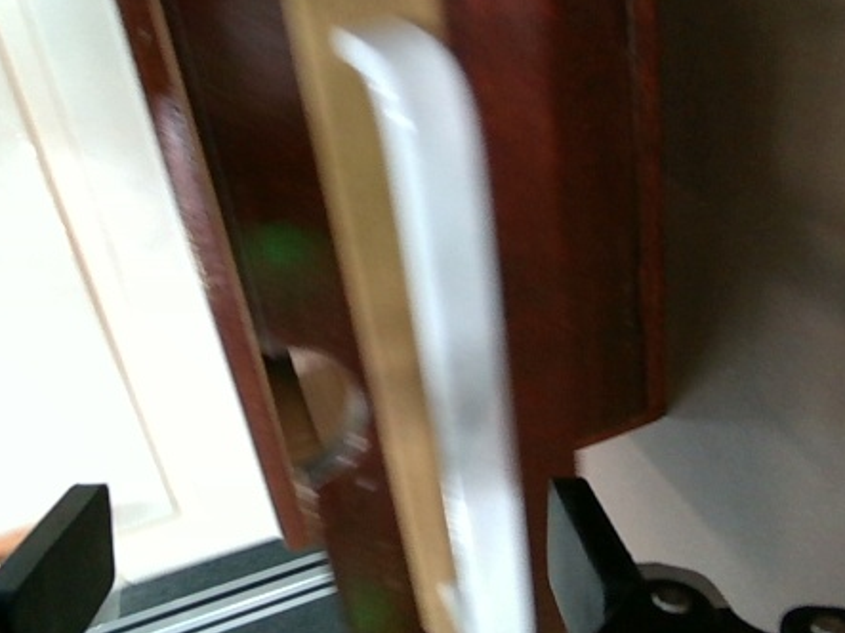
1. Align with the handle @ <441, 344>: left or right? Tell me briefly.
From the hand's current position, the handle @ <441, 344> is to the right.
